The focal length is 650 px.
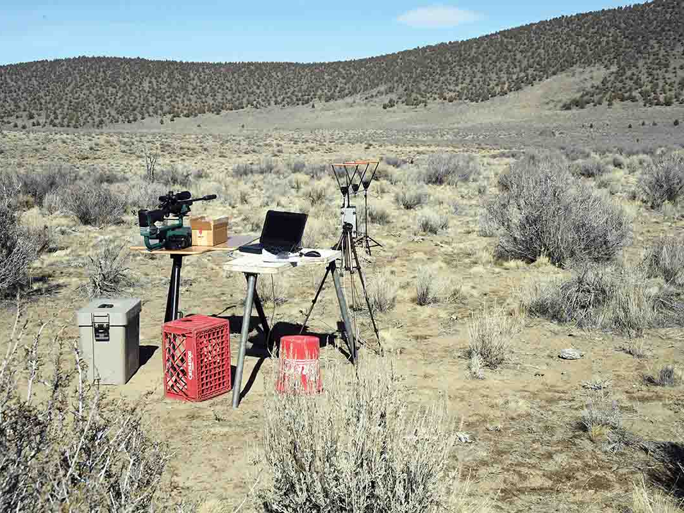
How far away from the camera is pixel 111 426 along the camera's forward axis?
2808mm

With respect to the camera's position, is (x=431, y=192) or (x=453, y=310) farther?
(x=431, y=192)

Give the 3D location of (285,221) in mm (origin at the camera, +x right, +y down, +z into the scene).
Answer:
(-506, -313, 5831)

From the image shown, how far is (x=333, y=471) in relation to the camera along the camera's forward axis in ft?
9.99

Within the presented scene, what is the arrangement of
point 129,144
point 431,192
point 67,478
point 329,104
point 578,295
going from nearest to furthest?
point 67,478
point 578,295
point 431,192
point 129,144
point 329,104

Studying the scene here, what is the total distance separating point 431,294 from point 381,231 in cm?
545

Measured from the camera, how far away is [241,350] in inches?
202

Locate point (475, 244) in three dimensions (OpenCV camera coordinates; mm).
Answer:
(2499, -221, 12139)

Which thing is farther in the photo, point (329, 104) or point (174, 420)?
point (329, 104)

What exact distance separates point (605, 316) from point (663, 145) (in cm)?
3083

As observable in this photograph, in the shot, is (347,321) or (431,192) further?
(431,192)

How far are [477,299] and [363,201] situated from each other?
919 centimetres

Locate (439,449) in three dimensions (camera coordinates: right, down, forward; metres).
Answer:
(0.48, 0.94, 3.18)

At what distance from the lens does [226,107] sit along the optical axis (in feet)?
254

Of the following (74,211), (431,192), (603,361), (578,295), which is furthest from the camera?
(431,192)

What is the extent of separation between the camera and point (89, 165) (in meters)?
27.9

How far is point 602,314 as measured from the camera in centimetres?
722

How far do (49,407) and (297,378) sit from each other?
120 centimetres

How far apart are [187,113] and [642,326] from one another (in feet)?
237

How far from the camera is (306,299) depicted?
8.71m

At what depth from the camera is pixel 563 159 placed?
25.3m

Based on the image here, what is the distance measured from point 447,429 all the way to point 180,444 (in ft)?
6.18

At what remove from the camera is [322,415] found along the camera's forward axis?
10.1ft
